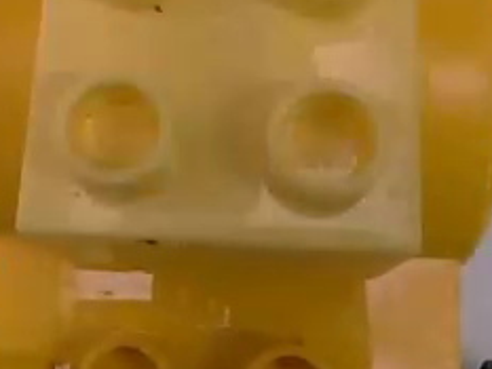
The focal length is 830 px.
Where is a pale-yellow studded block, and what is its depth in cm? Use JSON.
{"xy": [224, 100], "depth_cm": 7.0}
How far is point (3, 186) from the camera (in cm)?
8.4
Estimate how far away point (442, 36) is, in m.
0.080
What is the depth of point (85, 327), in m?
0.084
